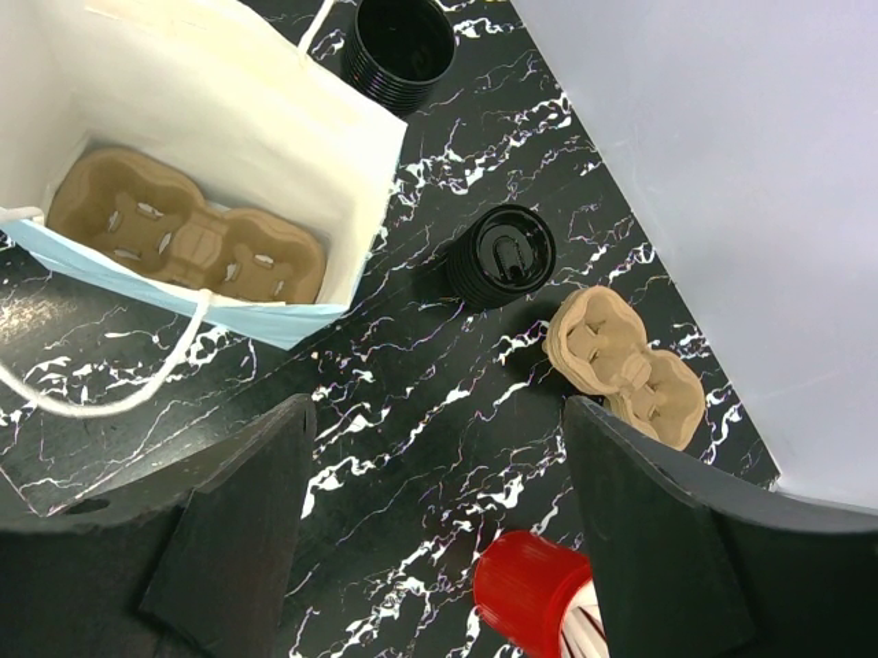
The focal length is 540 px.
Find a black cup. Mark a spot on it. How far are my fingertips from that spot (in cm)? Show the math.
Where the fingertips would meet: pixel (437, 405), depth ≈ 14.9 cm
Black cup: pixel (501, 261), depth ≈ 53.7 cm
Ahead = object depth - fingertip depth = 53.7 - 14.9 = 38.8 cm
Right of the fingertips ≈ 5.9 cm
Down from the fingertips ≈ -9.3 cm
Straight-line distance = √(ahead² + right² + down²) = √(38.8² + 5.9² + (-9.3)²) = 40.3 cm
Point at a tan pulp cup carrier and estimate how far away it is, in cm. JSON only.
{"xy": [596, 346], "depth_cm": 62.4}
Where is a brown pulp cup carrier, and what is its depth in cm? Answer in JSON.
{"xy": [124, 204], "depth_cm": 47.4}
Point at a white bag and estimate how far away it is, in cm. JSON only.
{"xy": [190, 82], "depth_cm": 33.3}
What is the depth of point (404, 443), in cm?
55.3
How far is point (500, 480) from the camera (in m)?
0.589
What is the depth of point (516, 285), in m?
0.525
